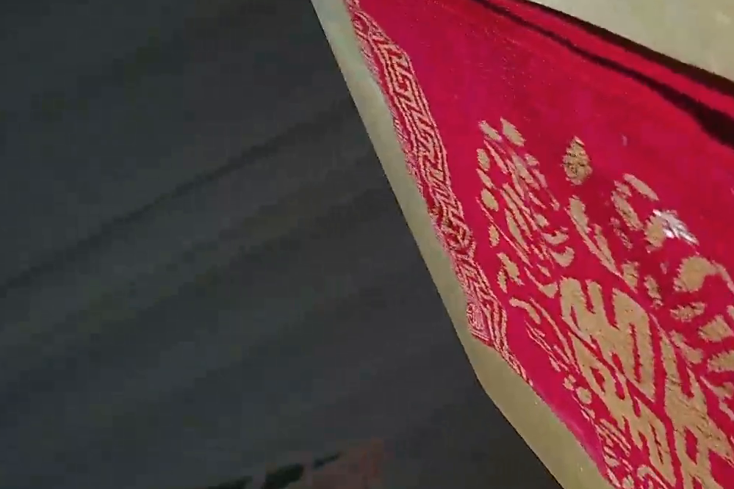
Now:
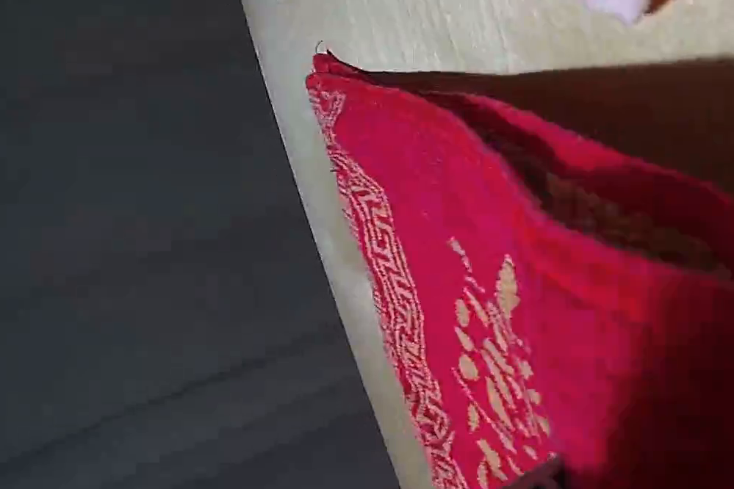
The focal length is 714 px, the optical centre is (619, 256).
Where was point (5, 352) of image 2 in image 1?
[16, 164]
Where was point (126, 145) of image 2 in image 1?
out of view
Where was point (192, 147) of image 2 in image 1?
out of view
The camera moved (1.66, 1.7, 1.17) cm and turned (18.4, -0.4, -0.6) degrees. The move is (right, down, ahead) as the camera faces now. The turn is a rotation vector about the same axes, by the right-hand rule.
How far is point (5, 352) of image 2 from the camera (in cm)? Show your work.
Same point in image 1: (16, 164)
Lens distortion: too large to triangulate
Depth by eye ~ 85.9 cm
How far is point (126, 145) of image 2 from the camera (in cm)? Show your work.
Same point in image 1: out of view, so can't triangulate
Depth by eye ~ 88.9 cm
